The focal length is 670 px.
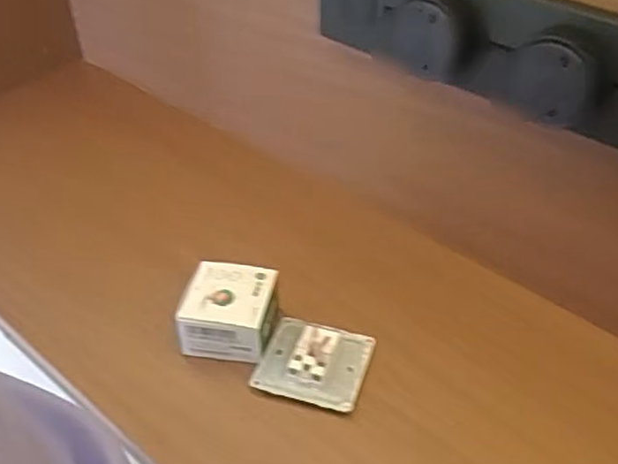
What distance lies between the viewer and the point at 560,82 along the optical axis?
463 millimetres

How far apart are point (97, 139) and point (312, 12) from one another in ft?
1.069

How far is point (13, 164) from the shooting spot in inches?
30.10

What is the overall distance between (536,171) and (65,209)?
0.472 m

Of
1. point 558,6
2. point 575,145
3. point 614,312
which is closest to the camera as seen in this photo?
point 558,6

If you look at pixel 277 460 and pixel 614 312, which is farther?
pixel 614 312

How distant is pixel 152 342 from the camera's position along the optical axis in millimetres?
569

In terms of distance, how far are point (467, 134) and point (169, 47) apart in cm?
41.5

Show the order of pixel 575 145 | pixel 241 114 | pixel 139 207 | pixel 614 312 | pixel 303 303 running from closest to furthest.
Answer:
pixel 575 145, pixel 614 312, pixel 303 303, pixel 139 207, pixel 241 114

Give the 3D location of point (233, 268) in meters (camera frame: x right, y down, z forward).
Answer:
(-0.064, 0.031, 0.571)

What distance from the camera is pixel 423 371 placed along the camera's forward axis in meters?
0.549

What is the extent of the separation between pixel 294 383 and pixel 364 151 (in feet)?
0.867

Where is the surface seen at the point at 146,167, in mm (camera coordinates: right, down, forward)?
(-181, -72, 762)

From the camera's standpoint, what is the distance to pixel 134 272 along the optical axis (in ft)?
2.067

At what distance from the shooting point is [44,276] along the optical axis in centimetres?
63.3

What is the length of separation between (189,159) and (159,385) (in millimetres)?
307

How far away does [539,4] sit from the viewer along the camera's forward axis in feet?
1.497

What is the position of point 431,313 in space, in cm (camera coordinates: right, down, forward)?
(10.9, 7.3, 59.3)

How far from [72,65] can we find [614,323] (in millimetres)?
746

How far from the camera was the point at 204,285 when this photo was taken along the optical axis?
1.825 feet

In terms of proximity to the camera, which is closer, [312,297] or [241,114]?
[312,297]

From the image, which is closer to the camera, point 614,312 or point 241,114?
point 614,312

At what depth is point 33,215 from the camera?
0.704 meters
